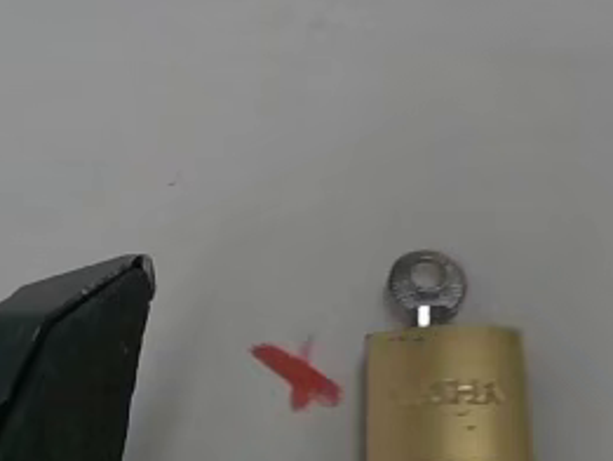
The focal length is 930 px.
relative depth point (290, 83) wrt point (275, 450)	38 millimeters.
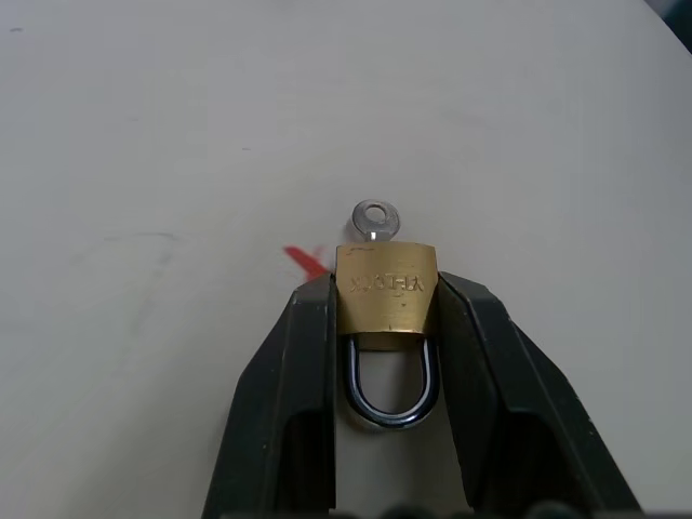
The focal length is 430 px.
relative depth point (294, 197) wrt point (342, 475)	34 millimeters.
